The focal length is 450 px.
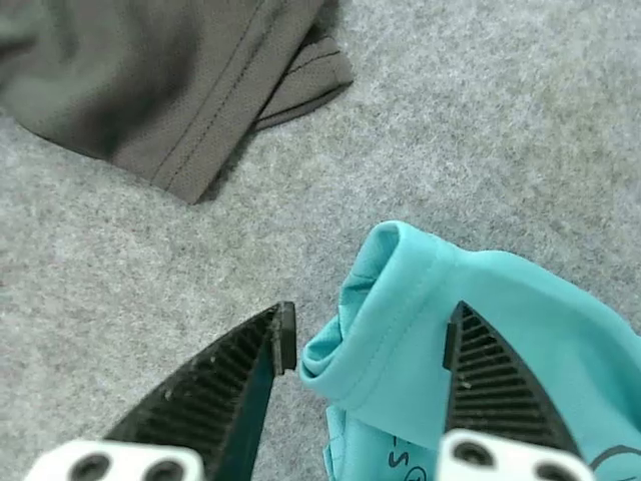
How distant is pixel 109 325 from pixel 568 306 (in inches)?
6.27

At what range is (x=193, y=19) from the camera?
151 mm

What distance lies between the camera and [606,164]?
0.598ft

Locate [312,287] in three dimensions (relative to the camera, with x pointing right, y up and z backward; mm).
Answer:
(1, -20, -179)

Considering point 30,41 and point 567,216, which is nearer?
point 30,41

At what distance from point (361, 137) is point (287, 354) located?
9.1 centimetres

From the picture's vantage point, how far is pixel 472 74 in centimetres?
17.5

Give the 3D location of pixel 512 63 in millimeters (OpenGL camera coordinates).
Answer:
(77, 66, -175)

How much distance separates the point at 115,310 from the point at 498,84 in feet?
0.559

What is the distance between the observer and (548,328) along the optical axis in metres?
0.138

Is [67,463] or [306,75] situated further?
[306,75]

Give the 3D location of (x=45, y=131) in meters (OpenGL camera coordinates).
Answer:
(-0.083, 0.033, -0.144)

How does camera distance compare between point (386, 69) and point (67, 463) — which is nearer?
point (67, 463)

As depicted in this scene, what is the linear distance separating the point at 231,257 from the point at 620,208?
0.157 metres

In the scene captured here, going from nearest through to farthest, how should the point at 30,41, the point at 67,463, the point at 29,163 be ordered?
the point at 67,463, the point at 30,41, the point at 29,163

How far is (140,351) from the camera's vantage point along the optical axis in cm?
17.8

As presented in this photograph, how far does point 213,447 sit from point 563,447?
0.060m

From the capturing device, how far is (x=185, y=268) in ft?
0.577

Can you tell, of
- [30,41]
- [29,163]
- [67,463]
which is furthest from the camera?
[29,163]

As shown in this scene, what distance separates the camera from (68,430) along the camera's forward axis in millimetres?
179

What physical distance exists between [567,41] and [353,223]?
4.25 inches

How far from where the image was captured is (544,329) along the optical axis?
5.44 inches

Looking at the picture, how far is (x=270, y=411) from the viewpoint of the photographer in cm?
18.3
